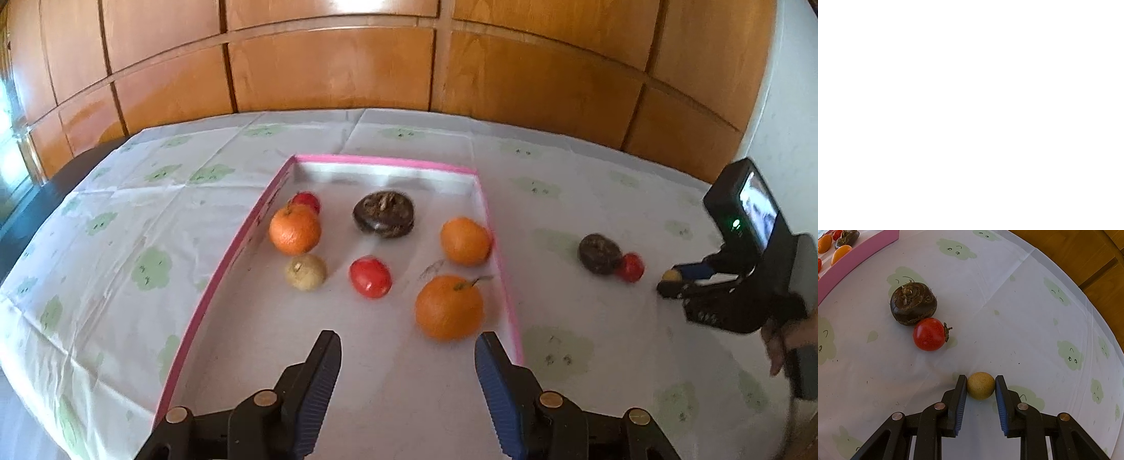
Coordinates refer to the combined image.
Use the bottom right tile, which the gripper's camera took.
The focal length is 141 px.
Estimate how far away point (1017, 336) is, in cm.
15.8
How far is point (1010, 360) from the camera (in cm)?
14.4
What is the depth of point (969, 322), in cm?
14.3
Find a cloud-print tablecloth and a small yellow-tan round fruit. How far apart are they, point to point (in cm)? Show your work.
Cloud-print tablecloth: pixel (1006, 296), depth ≈ 17.3 cm
Small yellow-tan round fruit: pixel (981, 385), depth ≈ 10.8 cm
Gap in the image plane ≈ 9.9 cm
Depth gap = 17.3 - 10.8 = 6.5 cm
Distance = sqrt(gap in the image plane^2 + depth gap^2) = sqrt(9.9^2 + 6.5^2) = 11.8 cm
